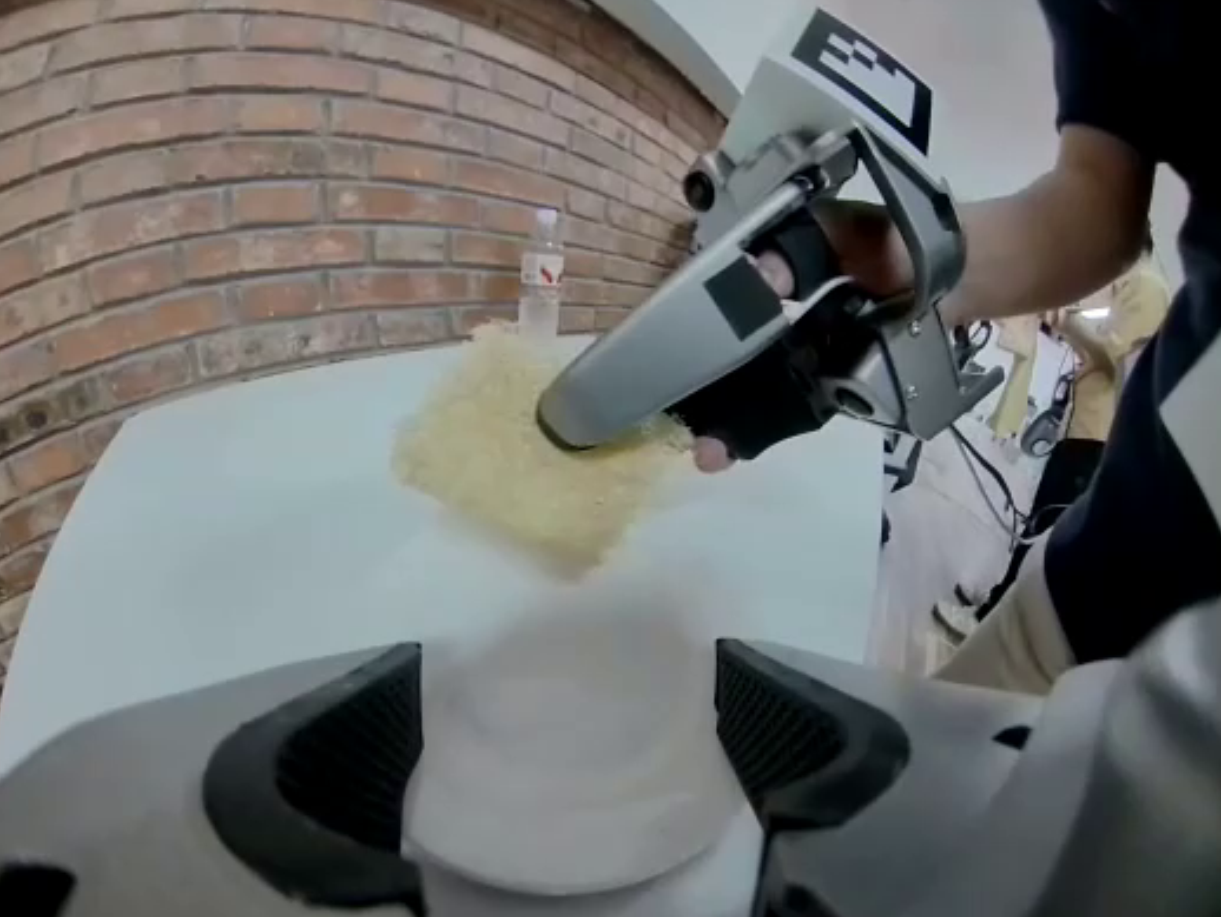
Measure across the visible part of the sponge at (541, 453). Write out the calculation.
Actual size ≈ 8.8 cm
Edges: (435, 391), (640, 512)
Apparent size = √((640 − 435)² + (512 − 391)²) = 238 px
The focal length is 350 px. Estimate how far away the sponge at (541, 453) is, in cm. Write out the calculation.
Distance = focal length × actual size / apparent size = 350 × 8.8 / 238 = 12.9 cm
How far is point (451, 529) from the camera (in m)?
0.177
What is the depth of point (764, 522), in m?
0.208
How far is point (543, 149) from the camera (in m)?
0.500
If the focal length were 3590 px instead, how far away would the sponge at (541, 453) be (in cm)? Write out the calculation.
Distance = focal length × actual size / apparent size = 3590 × 8.8 / 238 = 132.7 cm
